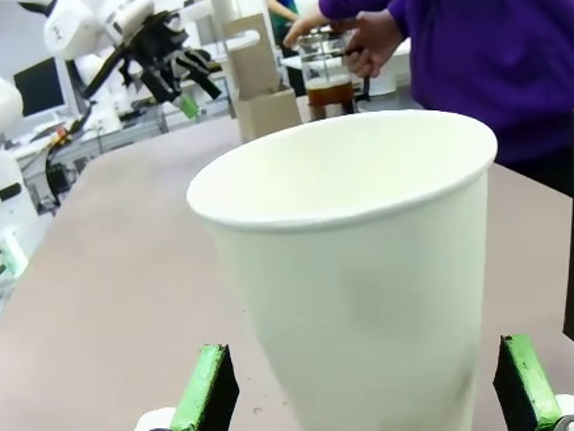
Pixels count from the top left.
I want the one farther from the camera, the cup at (357,298) or the surface at (129,124).
Options: the cup at (357,298) | the surface at (129,124)
Answer: the surface at (129,124)
how far between the surface at (21,291) and the cup at (357,298)
Options: 53 cm | 115 cm
Answer: 53 cm
What is the depth value of the surface at (30,414)?
Options: 17 cm | 30 cm
Answer: 30 cm
Kindly provide the distance between the surface at (30,414) and the surface at (561,108).
Options: 103 cm | 65 cm
Answer: 65 cm
distance from camera to the surface at (237,321)?
Options: 36 cm | 14 cm | 22 cm
Answer: 36 cm
Now determine: the surface at (288,118) or the surface at (329,405), which is farther from the camera?
Options: the surface at (329,405) | the surface at (288,118)
Answer: the surface at (288,118)
How distant is the surface at (329,405) from the surface at (237,321)?
Options: 50 cm | 24 cm
Answer: 24 cm
how far away is the surface at (561,108) from the camera in this shot
Options: 27 cm | 38 cm | 53 cm | 19 cm
Answer: 53 cm
